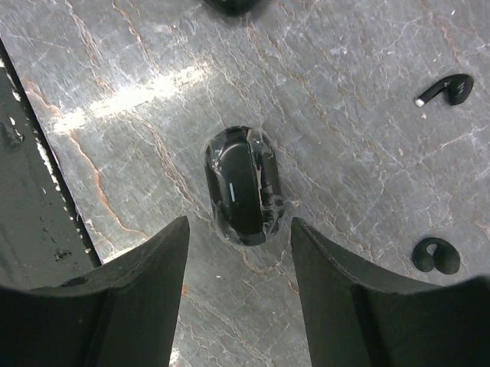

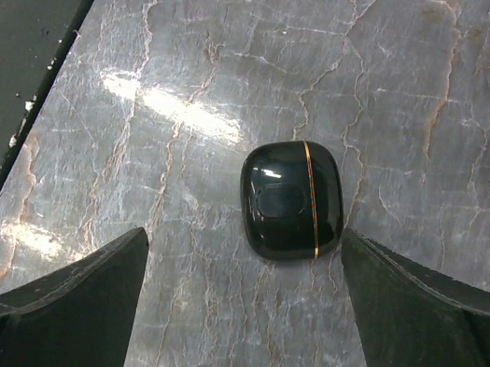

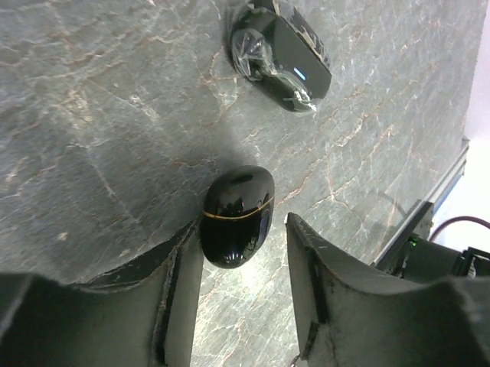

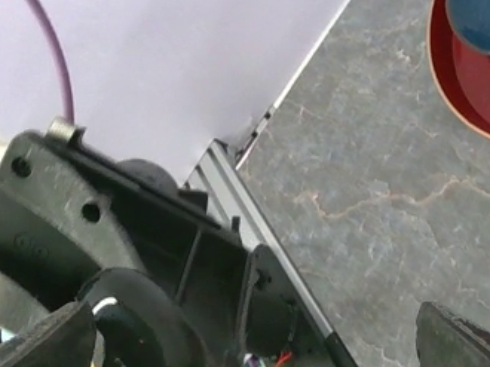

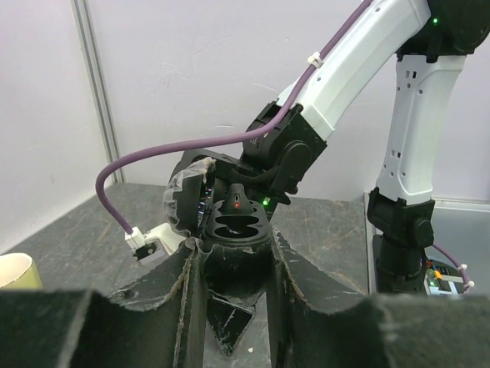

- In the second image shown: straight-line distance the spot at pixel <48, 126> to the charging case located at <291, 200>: 12 cm
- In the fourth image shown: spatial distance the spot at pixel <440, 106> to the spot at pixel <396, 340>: 21 cm
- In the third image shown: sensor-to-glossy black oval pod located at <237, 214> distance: 13 cm
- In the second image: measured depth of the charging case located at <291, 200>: 15 cm
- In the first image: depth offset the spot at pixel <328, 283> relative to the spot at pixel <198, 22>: -8 cm
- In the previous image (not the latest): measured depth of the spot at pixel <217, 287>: 22 cm
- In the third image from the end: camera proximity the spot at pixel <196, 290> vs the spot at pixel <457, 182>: The spot at pixel <196, 290>
